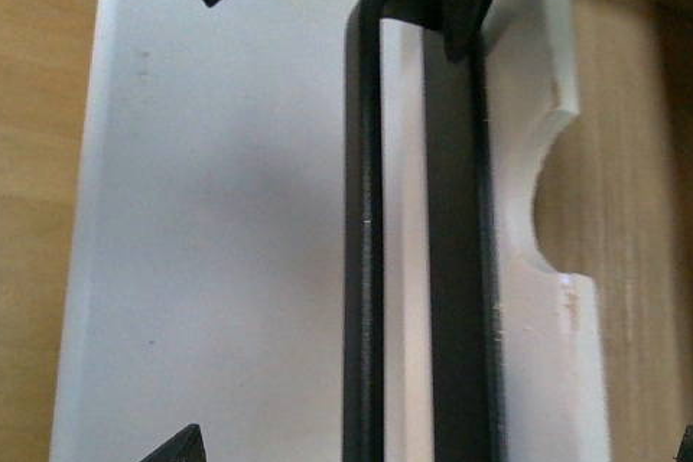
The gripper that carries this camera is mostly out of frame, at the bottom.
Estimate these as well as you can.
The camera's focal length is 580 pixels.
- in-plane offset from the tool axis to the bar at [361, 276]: left by 1.4cm, up by 0.7cm
